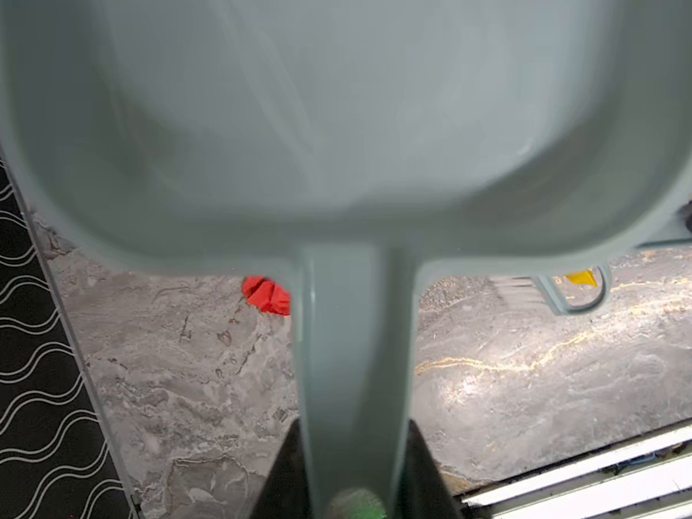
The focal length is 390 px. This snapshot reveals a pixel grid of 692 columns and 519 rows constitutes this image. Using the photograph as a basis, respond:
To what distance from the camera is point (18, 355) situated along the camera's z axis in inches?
17.72

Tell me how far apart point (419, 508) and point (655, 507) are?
34.6cm

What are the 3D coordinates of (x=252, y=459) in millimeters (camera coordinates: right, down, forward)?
(-89, 177, 395)

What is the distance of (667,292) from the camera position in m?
0.279

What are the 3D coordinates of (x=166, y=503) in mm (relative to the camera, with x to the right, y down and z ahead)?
(-183, 231, 429)

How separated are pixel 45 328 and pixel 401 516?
1.825 ft

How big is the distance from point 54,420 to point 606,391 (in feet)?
1.807

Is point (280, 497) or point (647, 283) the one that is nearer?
point (280, 497)

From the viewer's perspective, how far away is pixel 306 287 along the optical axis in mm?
69

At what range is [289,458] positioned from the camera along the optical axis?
0.250ft

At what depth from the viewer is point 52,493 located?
434 millimetres

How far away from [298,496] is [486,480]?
1.046 feet

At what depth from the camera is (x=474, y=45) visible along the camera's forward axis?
6.1 centimetres

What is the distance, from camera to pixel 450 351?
329 mm

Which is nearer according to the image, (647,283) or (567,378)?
(647,283)

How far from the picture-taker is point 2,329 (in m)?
0.447

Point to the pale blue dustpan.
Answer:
(355, 77)

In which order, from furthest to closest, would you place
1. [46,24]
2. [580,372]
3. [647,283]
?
[580,372], [647,283], [46,24]
